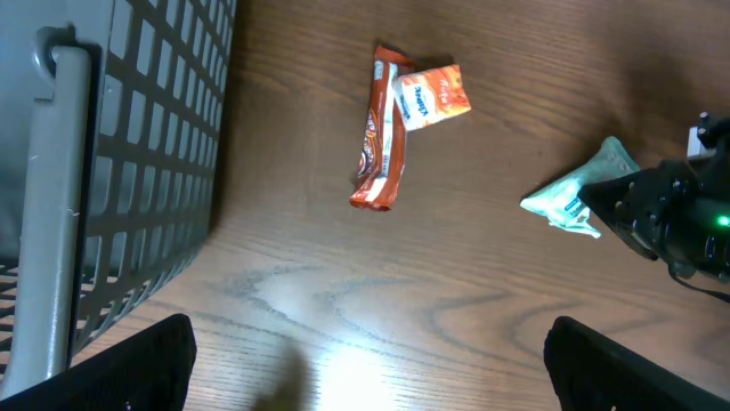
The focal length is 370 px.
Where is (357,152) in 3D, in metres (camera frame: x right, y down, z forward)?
(-0.011, -0.059, 0.407)

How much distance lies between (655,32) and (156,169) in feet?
1.776

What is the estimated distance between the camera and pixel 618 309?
1.404 ft

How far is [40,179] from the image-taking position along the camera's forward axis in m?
0.140

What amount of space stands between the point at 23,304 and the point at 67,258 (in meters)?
0.023

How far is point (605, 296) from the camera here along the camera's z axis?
42.7 cm

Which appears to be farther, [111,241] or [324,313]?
[324,313]

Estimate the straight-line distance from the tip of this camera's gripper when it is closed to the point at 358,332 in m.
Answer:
0.330

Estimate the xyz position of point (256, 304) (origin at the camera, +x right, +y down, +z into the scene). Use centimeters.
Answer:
(-12.1, 10.6, 40.0)

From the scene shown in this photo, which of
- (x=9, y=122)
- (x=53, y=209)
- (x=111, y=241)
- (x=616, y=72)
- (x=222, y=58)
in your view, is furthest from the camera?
(x=616, y=72)

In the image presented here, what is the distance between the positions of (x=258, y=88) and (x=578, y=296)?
430mm

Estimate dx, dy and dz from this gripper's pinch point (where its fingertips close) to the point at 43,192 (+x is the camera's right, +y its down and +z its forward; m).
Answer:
(-0.123, -0.039, 0.045)

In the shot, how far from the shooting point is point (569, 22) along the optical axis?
1.388ft

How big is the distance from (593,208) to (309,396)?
1.171ft

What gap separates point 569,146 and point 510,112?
8.0 cm

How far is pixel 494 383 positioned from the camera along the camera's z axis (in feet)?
1.372

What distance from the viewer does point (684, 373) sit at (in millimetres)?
433

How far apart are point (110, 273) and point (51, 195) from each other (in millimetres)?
76

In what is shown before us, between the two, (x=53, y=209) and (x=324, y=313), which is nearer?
(x=53, y=209)

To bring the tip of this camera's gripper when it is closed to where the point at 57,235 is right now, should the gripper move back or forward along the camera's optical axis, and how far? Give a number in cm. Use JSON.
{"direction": "forward", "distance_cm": 4.6}

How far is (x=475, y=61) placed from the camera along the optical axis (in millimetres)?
415

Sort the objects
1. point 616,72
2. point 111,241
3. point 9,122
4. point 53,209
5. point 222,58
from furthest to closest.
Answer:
point 616,72 > point 9,122 > point 222,58 > point 111,241 > point 53,209

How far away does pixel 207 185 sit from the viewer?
13.74 inches

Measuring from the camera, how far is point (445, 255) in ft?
1.357

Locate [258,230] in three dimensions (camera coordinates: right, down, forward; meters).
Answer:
(-0.118, 0.026, 0.399)

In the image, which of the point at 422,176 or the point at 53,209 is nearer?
the point at 53,209

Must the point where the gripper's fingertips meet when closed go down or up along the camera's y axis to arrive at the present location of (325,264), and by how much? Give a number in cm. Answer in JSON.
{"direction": "down", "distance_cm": 3.0}
